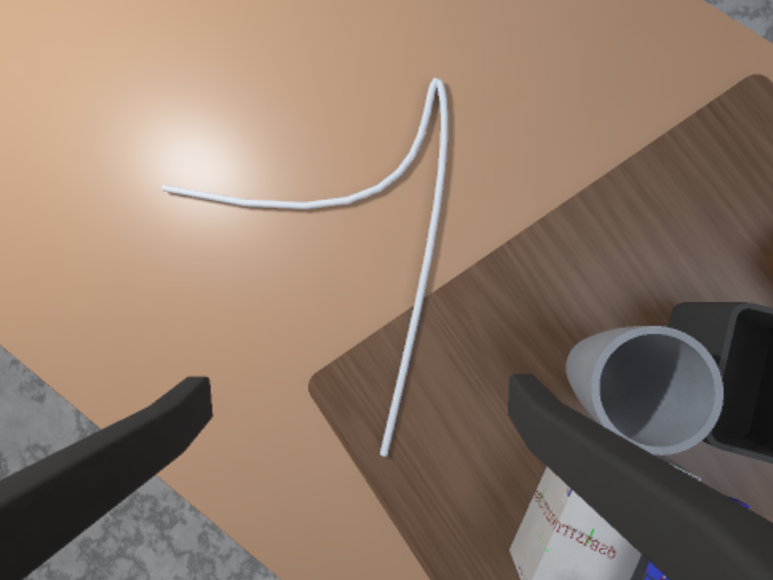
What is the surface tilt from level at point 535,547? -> ~90 degrees
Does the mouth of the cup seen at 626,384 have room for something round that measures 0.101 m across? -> No
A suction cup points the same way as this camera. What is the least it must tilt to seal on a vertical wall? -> ~86 degrees
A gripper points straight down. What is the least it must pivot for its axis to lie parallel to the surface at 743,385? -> ~90 degrees
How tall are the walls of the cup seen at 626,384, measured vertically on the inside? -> ~0.071 m
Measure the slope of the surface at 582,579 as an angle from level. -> ~0 degrees
